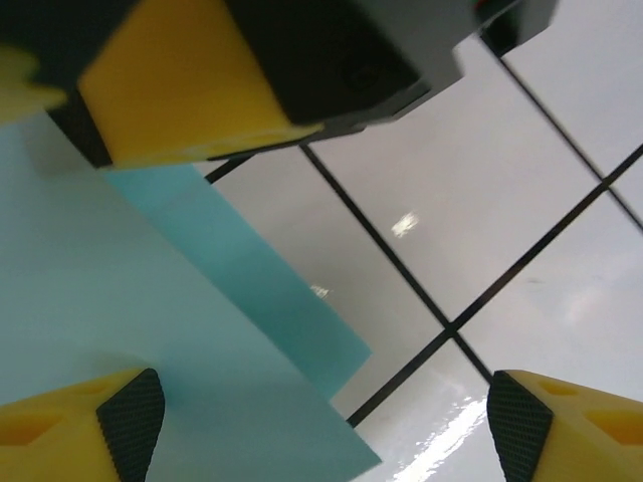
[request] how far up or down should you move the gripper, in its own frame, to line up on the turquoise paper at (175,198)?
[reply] Estimate: 23mm up.
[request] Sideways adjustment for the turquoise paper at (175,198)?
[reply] Close to 54mm left.
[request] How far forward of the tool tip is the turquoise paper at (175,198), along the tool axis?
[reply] 67mm.
